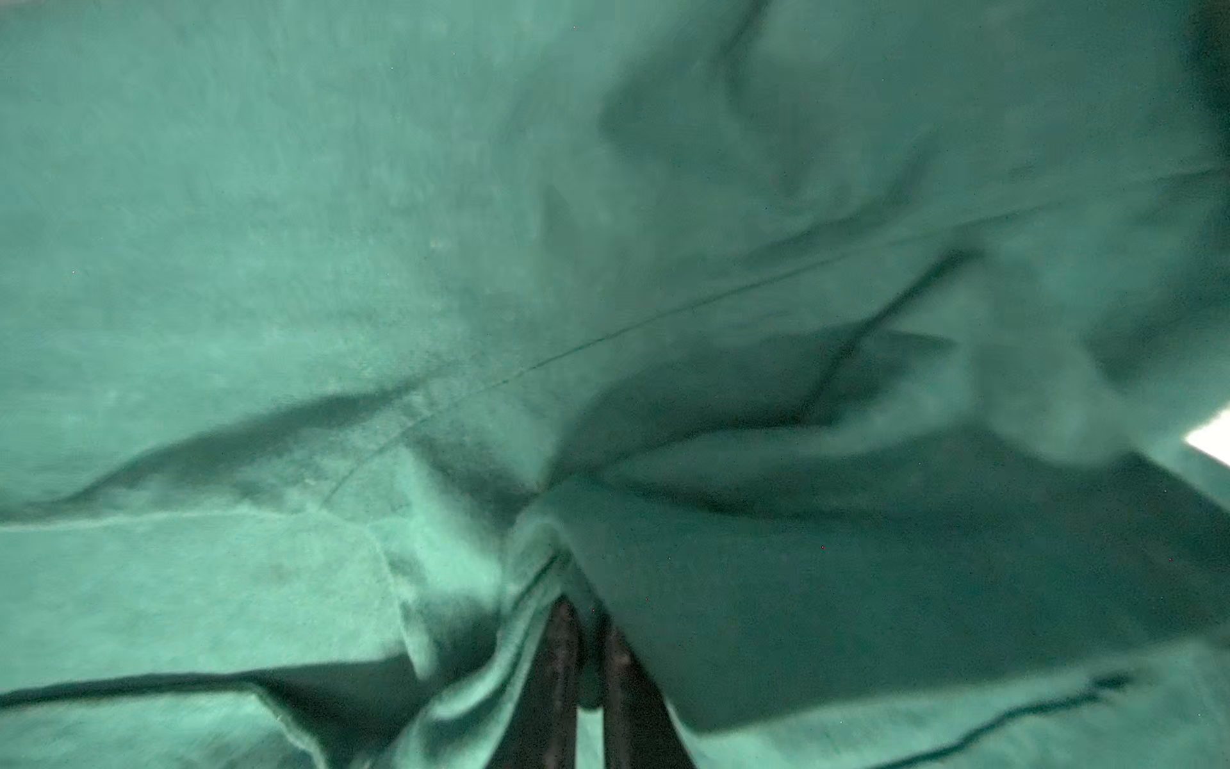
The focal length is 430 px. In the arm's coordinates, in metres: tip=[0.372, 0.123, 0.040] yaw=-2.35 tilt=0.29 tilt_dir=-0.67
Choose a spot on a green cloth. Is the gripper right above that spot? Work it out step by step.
Green cloth: at (719, 318)
Where the gripper would land: (592, 547)
Error right in the picture ≈ 0.032 m
Error up in the picture ≈ 0.060 m
Picture right, in the arm's axes = (cos(yaw), sin(yaw)) = (cos(-2.35), sin(-2.35)) = (-0.703, -0.711)
Picture up, in the arm's axes = (-sin(yaw), cos(yaw)) = (0.711, -0.703)
Move = error right × picture right + error up × picture up = 0.032 × (-0.703, -0.711) + 0.060 × (0.711, -0.703) = (0.020, -0.065) m
New position = tip + move = (0.372, 0.123) + (0.020, -0.065) = (0.392, 0.058) m
Length of the move = √(0.020² + (-0.065)²) = 0.068 m
Lined up (within 0.02 m)? 0.068 ≥ 0.02, so no
